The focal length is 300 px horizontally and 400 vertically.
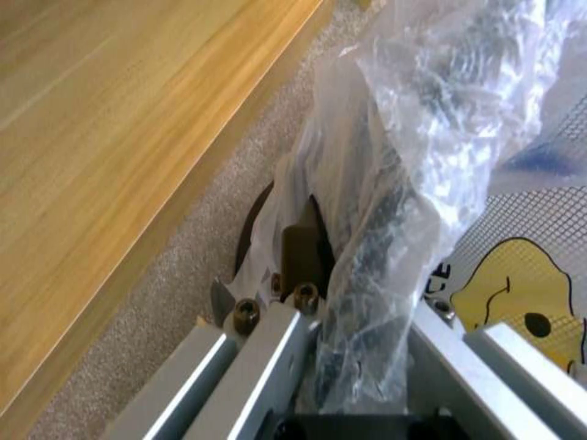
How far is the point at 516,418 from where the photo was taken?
0.06 m

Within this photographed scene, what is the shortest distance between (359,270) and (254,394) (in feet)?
0.15

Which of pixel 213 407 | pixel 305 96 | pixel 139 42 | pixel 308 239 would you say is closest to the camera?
pixel 213 407

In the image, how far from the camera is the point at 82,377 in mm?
293

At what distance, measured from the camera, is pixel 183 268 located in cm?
34.9

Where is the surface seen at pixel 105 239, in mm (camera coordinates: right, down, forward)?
(-155, 10, 245)

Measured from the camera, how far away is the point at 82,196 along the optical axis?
24.6cm

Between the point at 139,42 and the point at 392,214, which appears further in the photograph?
the point at 139,42

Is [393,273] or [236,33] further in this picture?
[236,33]

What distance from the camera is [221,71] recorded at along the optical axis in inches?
12.58

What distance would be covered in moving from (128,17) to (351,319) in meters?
0.33

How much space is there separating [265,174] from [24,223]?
0.834 ft

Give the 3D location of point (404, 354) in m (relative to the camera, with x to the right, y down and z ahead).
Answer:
(0.034, 0.030, 0.091)

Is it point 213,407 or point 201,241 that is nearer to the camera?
point 213,407

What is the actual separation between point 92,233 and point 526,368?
280mm

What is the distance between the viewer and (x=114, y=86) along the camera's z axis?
0.907 ft

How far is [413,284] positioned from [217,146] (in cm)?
27.3

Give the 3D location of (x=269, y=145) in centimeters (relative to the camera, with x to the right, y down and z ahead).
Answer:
(-3.3, -8.3, 42.4)

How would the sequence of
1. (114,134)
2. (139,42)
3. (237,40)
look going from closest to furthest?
1. (114,134)
2. (139,42)
3. (237,40)

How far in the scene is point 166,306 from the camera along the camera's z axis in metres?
0.33

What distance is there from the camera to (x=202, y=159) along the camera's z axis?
298mm

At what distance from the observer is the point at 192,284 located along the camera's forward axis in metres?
0.35

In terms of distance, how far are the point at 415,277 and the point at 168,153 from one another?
25.1 cm
